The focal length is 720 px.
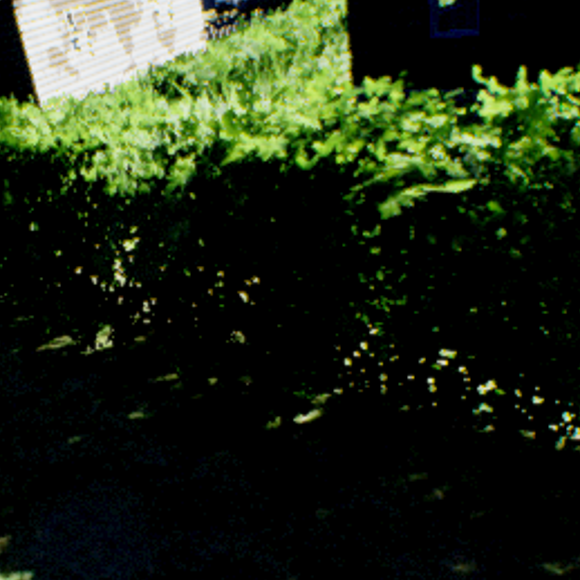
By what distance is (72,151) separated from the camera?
7.76 meters

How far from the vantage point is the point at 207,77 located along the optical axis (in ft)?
53.6

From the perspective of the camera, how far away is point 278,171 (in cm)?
551

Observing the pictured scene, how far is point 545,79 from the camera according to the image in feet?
19.0

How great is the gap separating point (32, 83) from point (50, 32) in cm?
178

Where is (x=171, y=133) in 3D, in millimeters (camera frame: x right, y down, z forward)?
(-1100, -1377, 6488)

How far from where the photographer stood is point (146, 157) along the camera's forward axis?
253 inches

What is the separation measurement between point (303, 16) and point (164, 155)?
15224 mm

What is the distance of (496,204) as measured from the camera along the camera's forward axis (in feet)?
15.2

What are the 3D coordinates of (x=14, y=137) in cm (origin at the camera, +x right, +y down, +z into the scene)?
(-326, -181, 820)

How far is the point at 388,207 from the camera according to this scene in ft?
15.5

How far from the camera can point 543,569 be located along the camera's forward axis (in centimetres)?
539

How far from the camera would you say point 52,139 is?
726 centimetres

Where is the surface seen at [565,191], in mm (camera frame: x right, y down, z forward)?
(1358, -480, 4274)
